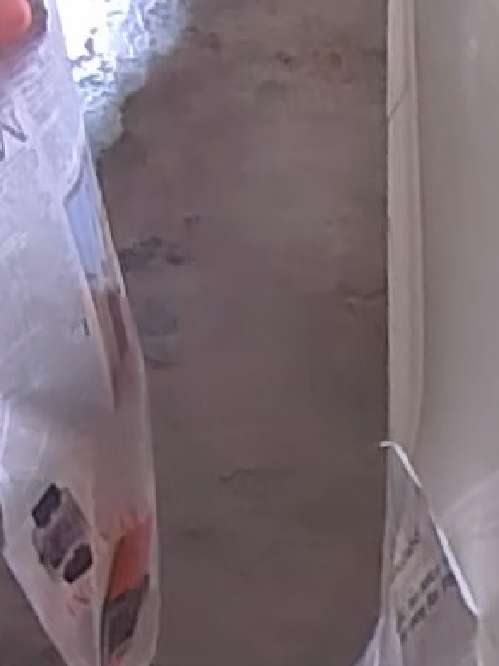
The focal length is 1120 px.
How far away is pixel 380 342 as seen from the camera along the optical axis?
5.762ft

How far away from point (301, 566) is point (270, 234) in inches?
23.21

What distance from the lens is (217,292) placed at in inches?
70.69

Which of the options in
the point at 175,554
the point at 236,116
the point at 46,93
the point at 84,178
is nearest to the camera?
the point at 46,93

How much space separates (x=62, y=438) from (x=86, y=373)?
3.7 centimetres

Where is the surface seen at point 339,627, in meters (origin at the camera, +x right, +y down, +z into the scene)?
(0.118, 0.386, 1.457)

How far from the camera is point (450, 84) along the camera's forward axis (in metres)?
2.130

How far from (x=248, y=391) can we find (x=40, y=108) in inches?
49.88

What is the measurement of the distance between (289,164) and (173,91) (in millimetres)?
294

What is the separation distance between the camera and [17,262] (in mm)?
472

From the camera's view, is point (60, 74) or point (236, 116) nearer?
point (60, 74)

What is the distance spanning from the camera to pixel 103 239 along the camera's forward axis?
1.764ft

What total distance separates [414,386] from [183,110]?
0.700 meters

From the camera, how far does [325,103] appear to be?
2.078 m

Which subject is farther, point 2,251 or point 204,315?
point 204,315

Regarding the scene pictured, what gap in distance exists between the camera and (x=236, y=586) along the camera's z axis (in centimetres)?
149.7

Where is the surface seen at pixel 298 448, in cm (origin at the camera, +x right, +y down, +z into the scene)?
(7.2, 17.0, 165.2)

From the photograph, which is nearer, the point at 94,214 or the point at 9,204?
the point at 9,204

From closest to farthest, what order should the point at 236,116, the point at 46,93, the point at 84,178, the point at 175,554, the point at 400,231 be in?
1. the point at 46,93
2. the point at 84,178
3. the point at 175,554
4. the point at 400,231
5. the point at 236,116

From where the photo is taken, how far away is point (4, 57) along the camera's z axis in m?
0.443

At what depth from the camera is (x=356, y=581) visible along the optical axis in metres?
1.506

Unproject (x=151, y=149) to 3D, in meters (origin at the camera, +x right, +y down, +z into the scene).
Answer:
(-0.173, -0.323, 1.991)

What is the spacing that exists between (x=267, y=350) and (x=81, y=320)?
4.005 feet
